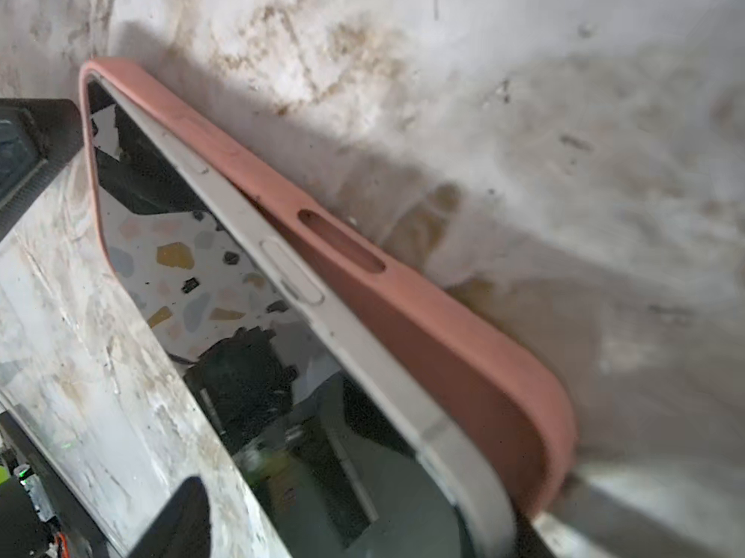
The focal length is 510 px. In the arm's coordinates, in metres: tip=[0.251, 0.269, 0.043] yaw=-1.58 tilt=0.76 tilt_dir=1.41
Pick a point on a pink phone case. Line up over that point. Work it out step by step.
Pink phone case: pixel (481, 375)
Where the gripper would land: (416, 424)
Error right in the image ~ 0.018 m
Error up in the image ~ 0.028 m
Image right, in the arm's axes = (cos(yaw), sin(yaw)) = (cos(-1.58), sin(-1.58)) = (-0.009, -1.000)
Image up, in the arm's axes = (-sin(yaw), cos(yaw)) = (1.000, -0.009)
Move = error right * image right + error up * image up = 0.018 * (-0.009, -1.000) + 0.028 * (1.000, -0.009) = (0.028, -0.018) m
Target = tip + move = (0.251, 0.269) + (0.028, -0.018) = (0.279, 0.251) m
Length of the move = sqrt(0.028**2 + (-0.018)**2) = 0.033 m
Lined up before moving (within 0.02 m)? 0.033 >= 0.02, so no
